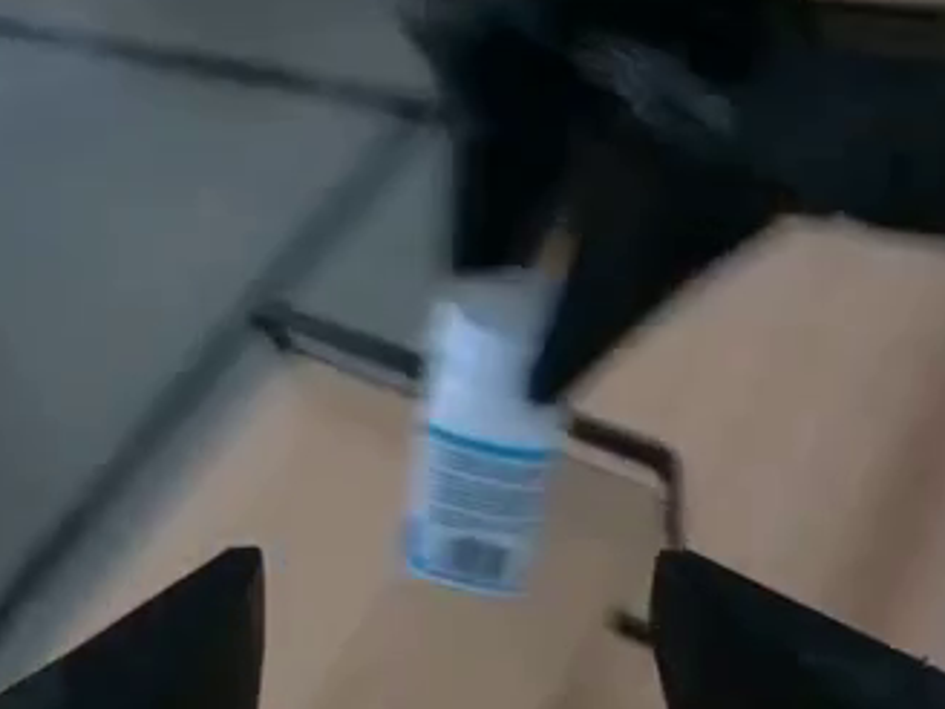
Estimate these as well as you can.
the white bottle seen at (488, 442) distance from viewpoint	23.8 centimetres
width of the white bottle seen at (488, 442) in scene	3.6 centimetres
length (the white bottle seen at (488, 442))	8.9 centimetres
